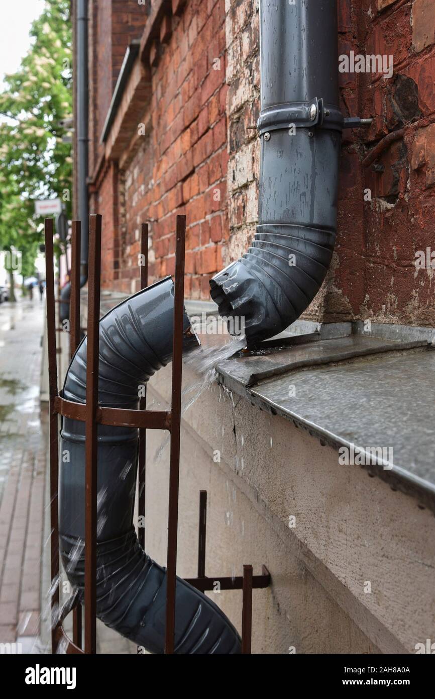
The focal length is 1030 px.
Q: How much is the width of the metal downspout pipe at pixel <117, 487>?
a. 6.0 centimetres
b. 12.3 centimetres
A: b
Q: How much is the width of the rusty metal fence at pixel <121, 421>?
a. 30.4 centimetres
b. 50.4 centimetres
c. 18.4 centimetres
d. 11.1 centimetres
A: c
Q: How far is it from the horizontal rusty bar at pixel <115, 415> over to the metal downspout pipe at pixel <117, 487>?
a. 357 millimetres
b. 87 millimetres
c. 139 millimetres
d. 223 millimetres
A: d
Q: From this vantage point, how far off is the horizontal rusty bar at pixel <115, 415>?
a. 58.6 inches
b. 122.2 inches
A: a
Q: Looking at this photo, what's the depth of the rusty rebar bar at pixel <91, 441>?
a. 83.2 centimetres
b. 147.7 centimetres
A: b
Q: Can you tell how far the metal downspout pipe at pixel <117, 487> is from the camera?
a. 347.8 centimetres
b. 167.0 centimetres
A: b
